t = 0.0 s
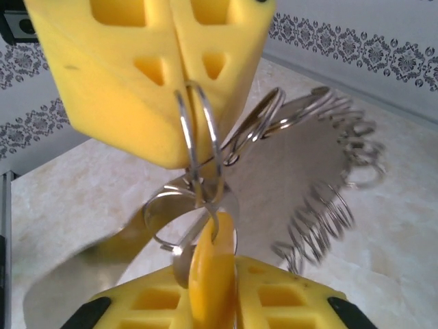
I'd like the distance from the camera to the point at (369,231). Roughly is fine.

The distance between the camera and the point at (369,231) comes out to 356 mm.

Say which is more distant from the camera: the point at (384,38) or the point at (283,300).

As for the point at (384,38) and the point at (283,300), the farther away is the point at (384,38).

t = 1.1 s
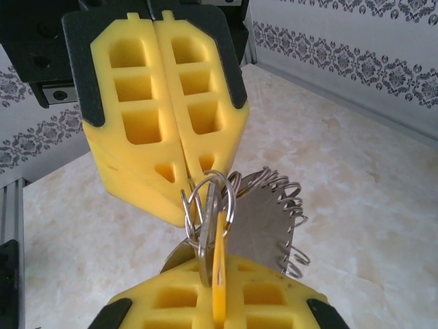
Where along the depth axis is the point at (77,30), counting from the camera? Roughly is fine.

Relative to the camera, the point at (77,30) sits at a depth of 80 mm.

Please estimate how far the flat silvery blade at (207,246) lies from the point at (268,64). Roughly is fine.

The real-world distance between the flat silvery blade at (207,246) and the point at (268,64) is approximately 814 mm.

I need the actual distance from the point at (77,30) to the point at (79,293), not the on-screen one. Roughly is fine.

The vector from the point at (77,30) to the point at (79,293) has a length of 464 mm.

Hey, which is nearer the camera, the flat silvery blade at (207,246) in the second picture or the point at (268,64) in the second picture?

Of the flat silvery blade at (207,246) in the second picture and the point at (268,64) in the second picture, the shallower in depth is the flat silvery blade at (207,246) in the second picture.

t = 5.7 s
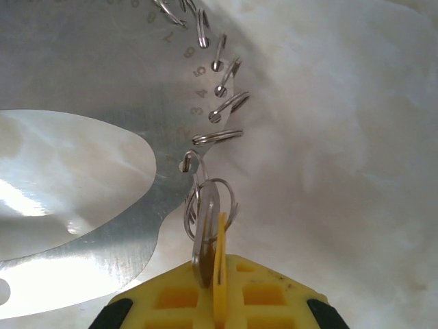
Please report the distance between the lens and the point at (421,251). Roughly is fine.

From the look of it, the point at (421,251) is 137 mm from the camera.

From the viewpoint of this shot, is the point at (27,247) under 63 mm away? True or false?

false

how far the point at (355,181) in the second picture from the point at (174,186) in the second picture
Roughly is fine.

The distance of the point at (355,181) in the second picture from the point at (174,186) in the second picture is about 440 mm.

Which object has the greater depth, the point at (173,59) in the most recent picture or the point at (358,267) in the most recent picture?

Of the point at (173,59) in the most recent picture and the point at (358,267) in the most recent picture, the more distant from the viewpoint is the point at (358,267) in the most recent picture.

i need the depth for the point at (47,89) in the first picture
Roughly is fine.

The point at (47,89) in the first picture appears at a camera distance of 610 mm.

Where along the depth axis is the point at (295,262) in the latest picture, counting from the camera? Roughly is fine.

From the lens, the point at (295,262) in the latest picture is about 131 mm away.

